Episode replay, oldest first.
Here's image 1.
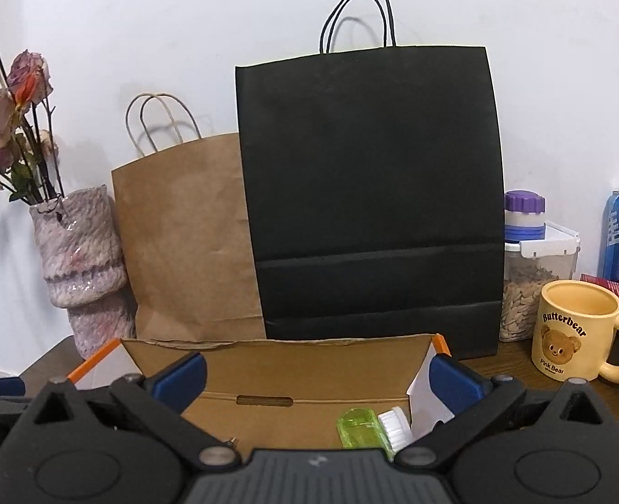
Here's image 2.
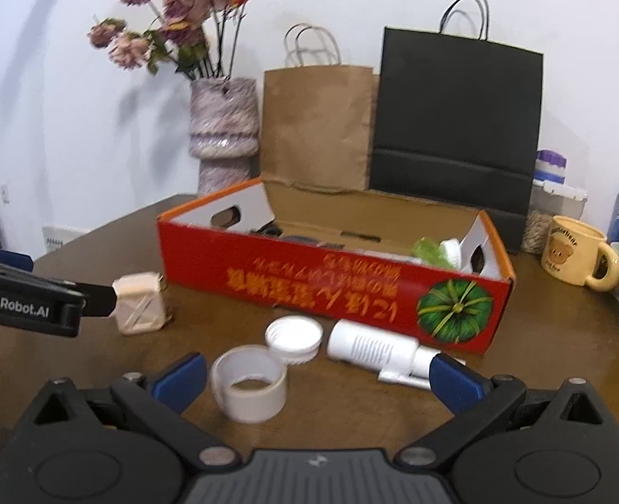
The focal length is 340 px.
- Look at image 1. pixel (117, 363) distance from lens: 12.1 inches
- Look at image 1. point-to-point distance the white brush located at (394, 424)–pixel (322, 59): 12.6 inches
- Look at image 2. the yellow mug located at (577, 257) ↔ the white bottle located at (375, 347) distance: 14.2 inches
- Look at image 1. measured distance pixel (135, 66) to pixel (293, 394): 19.3 inches
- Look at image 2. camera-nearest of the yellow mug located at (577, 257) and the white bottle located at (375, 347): The white bottle
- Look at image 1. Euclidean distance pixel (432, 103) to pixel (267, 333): 11.3 inches
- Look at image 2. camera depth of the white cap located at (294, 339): 9.6 inches
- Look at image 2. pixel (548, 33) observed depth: 16.3 inches
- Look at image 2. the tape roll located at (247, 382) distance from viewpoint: 8.5 inches
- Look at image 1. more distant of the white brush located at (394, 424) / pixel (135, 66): Pixel (135, 66)
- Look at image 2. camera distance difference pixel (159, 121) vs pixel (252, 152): 4.8 inches
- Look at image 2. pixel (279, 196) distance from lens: 20.3 inches
